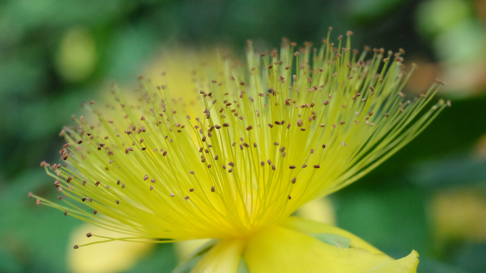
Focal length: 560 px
[request] Tell me the distance from the viewpoint to the yellow-green filament bundle. Tell me briefly.
[reply] 5.6 cm, roughly.
[request] Estimate the distance between the camera and the point at [314, 152]. Answer in a sentence.
[reply] It's about 5.7 cm away.
[request] How far from the camera would you say the point at [133, 214] is? Tell me briefly.
[reply] About 5.5 cm from the camera.
[request] How far is the point at [393, 80] from me, looking through this camera? Answer in a sentence.
[reply] The point at [393, 80] sits about 5.8 cm away.
[request] Camera-to-point at [305, 168] range? Tell me briefly.
[reply] 5.6 cm.
